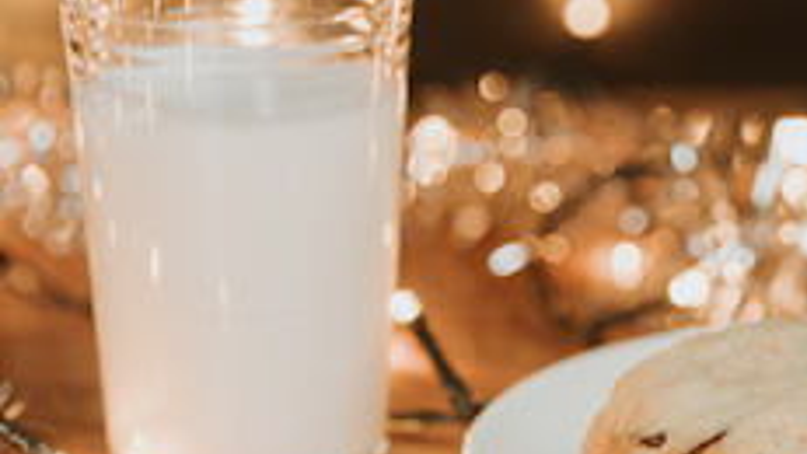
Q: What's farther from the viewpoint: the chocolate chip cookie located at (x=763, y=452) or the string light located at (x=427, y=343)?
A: The string light.
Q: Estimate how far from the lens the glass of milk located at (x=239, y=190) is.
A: About 50.5cm.
